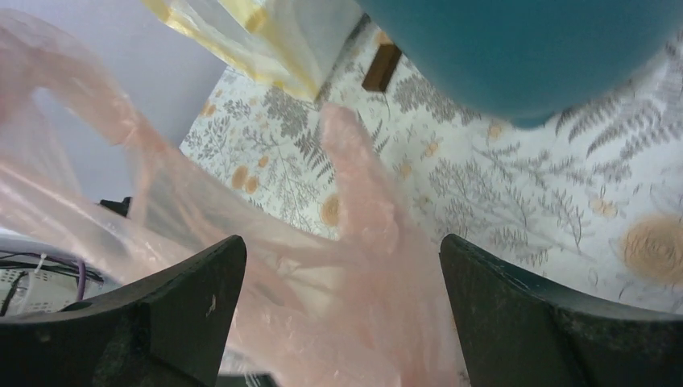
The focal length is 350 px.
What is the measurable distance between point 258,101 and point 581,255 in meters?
0.510

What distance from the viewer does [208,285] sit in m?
0.107

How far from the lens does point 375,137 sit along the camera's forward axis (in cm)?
40.8

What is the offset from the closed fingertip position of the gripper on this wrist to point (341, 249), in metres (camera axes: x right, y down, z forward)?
(-0.002, 0.037, 0.221)

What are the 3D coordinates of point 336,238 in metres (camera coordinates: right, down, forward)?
(-0.010, 0.046, 0.394)

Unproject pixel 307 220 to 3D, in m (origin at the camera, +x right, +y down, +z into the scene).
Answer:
(-0.047, 0.029, 0.434)

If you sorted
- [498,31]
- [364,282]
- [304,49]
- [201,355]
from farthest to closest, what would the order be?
1. [304,49]
2. [364,282]
3. [498,31]
4. [201,355]

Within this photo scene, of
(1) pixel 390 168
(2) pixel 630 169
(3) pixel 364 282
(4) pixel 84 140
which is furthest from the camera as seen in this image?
(4) pixel 84 140

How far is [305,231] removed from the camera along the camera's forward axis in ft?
1.394

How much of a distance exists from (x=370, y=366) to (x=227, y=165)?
42.1 centimetres

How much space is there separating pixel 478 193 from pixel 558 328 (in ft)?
0.857

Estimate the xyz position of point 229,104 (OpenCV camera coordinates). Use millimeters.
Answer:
(-215, -174, 652)

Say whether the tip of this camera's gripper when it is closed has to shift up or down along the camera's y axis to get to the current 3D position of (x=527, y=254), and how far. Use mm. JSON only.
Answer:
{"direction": "down", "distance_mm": 27}

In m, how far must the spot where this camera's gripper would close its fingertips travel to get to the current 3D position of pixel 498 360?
0.075

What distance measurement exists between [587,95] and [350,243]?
0.791 feet

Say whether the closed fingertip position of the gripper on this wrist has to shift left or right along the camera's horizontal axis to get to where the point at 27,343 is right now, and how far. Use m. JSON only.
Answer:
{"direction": "left", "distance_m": 0.043}

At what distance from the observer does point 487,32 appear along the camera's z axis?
196 mm

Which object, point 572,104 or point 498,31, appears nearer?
point 498,31

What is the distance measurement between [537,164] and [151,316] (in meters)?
0.300

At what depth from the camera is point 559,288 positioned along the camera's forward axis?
0.087m

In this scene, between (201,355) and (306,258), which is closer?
(201,355)

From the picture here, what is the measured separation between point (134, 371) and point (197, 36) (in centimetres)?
62.9

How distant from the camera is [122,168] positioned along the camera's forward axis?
73.0 centimetres

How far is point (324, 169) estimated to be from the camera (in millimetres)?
442

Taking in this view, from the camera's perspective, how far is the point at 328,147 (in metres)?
0.441

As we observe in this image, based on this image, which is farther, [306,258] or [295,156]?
[295,156]

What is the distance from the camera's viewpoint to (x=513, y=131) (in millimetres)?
311
